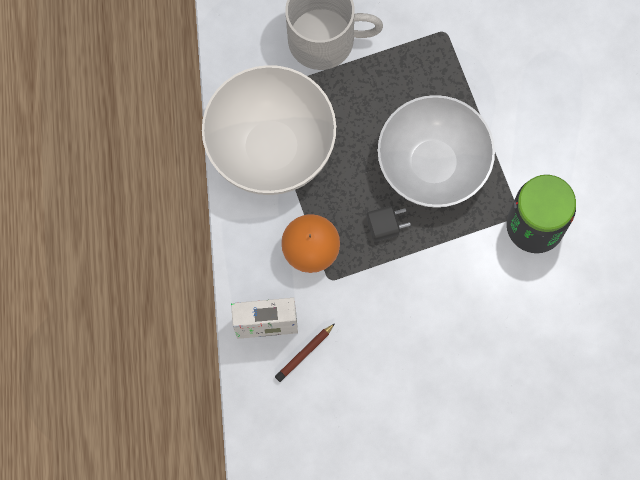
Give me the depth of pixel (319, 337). 5.9 feet
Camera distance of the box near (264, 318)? 5.7 feet
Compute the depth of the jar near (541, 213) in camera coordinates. 5.7 feet
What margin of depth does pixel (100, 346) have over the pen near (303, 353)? 2.7 feet
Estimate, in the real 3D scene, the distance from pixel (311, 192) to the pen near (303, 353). 0.7 feet
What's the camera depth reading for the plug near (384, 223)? 6.0 feet
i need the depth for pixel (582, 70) 6.2 feet
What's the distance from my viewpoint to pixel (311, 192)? 6.1 feet
